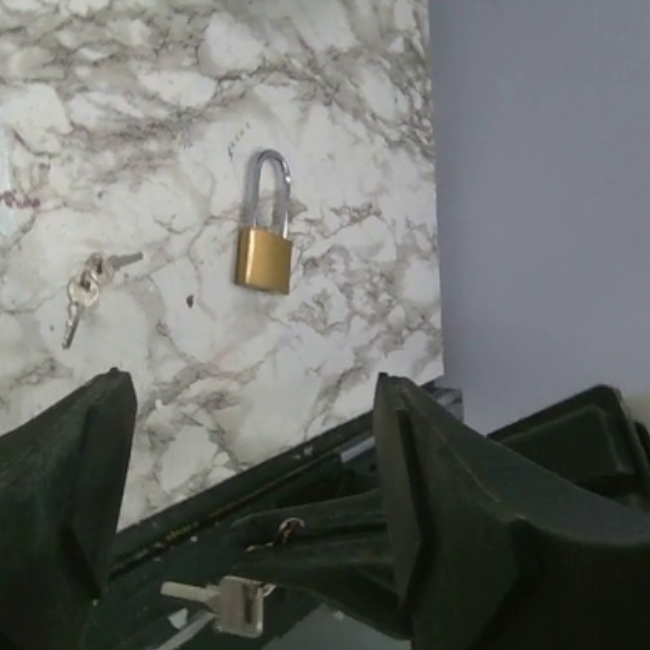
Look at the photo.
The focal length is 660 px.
If you index the photo as a matrix with rows counted from the top, does the small silver key at 234,600 sit in a later row than the brass padlock at 264,249? yes
Using a camera frame where z increases straight out from the lens, is the z value of the brass padlock at 264,249 smaller than that of the small silver key at 234,600? no
